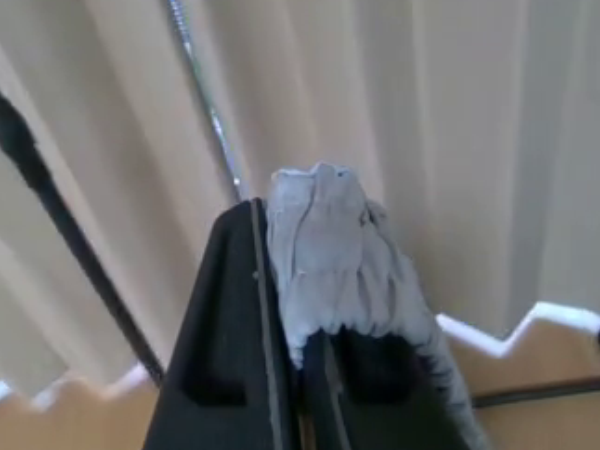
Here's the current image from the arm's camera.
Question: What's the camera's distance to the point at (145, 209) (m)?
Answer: around 0.989 m

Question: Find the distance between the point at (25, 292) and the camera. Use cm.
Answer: around 111.2 cm

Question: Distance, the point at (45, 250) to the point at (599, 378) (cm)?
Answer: around 101.5 cm

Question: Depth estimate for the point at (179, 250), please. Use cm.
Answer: around 108.9 cm

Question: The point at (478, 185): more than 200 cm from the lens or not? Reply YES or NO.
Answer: NO

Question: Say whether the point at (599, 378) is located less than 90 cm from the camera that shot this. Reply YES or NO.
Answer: NO

